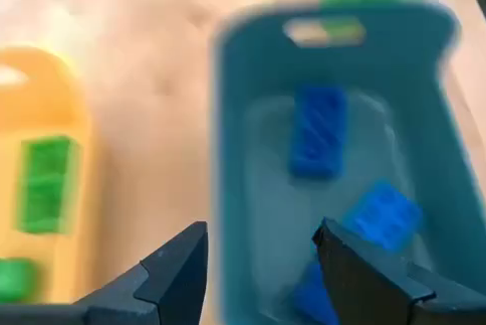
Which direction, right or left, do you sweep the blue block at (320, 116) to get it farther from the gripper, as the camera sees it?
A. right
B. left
A. right
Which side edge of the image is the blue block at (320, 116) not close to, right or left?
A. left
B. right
A. left
